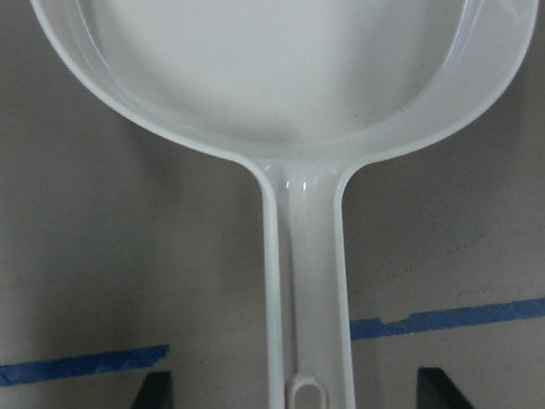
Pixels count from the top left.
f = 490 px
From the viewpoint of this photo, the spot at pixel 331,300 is 17.5 centimeters away.
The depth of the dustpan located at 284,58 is 24.4 centimeters.
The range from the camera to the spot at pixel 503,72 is 20.8 centimeters.
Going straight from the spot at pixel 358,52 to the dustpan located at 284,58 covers 3.9 centimeters.
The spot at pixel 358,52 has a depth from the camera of 25.0 centimeters.
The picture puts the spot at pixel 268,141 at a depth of 24.2 centimeters.
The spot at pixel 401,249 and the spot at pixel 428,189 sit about 3.5 centimeters from each other.
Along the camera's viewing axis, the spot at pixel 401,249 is 25.8 centimeters out.
